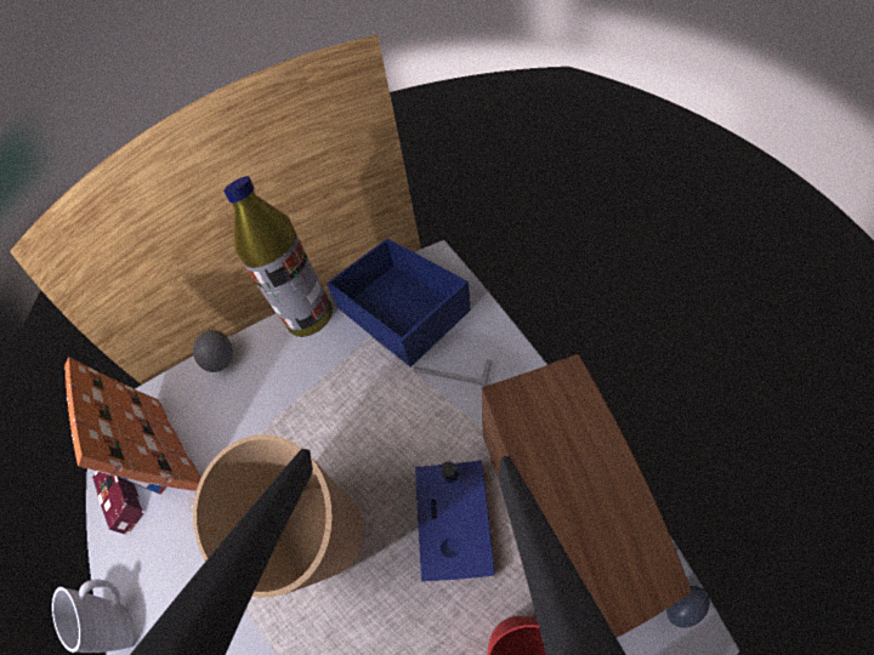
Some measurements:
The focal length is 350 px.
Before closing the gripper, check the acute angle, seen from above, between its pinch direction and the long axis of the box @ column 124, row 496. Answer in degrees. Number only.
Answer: 36
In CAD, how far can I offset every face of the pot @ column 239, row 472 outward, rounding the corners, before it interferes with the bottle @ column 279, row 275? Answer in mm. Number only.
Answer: 180
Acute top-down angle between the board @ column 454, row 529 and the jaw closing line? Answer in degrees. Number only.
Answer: 86
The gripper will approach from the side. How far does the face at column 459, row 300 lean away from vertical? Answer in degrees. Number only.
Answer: 1
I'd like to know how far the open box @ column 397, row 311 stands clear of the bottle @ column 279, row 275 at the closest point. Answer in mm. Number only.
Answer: 9
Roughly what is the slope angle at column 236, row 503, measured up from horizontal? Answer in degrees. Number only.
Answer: 83
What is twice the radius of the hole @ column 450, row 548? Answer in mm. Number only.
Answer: 17
